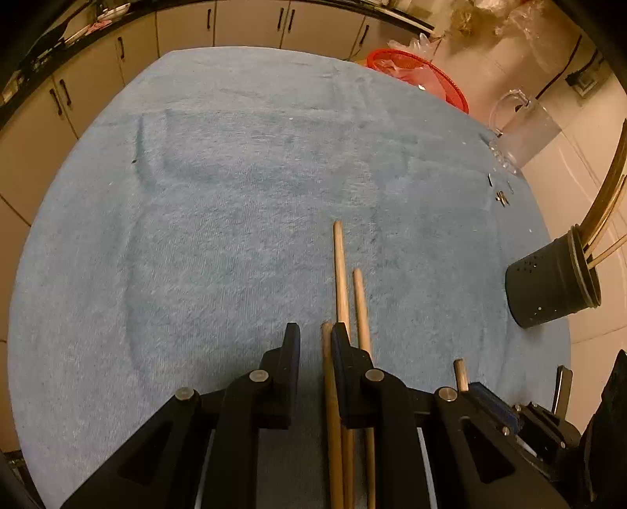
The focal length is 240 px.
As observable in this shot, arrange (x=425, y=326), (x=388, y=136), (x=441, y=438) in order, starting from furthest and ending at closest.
(x=388, y=136), (x=425, y=326), (x=441, y=438)

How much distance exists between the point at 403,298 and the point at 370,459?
109 mm

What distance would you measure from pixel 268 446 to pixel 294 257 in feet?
0.373

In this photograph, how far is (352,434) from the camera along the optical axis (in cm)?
11.5

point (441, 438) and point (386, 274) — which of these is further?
point (386, 274)

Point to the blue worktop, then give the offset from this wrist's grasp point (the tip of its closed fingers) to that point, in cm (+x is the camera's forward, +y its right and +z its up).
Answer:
(220, 219), offset (1.3, -5.9, 6.6)

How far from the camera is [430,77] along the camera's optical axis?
0.404 meters

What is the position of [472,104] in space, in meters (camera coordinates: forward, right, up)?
(0.547, 0.551, 0.570)

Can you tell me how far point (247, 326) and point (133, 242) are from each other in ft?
0.309

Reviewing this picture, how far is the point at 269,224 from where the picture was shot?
15.0cm

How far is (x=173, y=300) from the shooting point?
0.394 ft

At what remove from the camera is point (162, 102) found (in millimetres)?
172

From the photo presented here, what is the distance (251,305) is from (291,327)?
2.8 centimetres

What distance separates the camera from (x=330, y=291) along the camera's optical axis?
14.4 cm

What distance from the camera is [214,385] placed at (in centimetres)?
11.0

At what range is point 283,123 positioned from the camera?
0.618 feet

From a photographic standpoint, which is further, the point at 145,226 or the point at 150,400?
the point at 145,226

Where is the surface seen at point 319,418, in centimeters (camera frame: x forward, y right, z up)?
(11.6, 0.4, -8.4)
